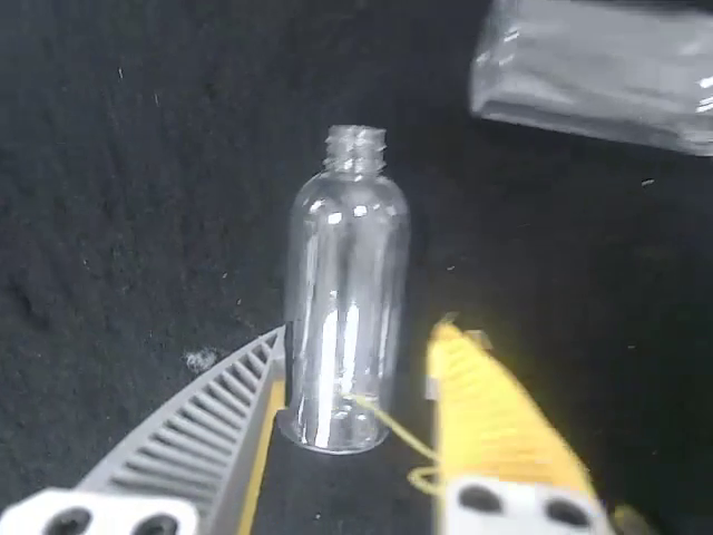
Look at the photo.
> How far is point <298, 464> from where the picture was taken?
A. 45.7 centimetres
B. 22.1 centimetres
B
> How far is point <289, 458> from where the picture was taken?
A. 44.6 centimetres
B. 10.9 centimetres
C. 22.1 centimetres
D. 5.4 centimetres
C
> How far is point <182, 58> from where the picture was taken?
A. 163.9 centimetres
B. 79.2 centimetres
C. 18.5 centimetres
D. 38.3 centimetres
C
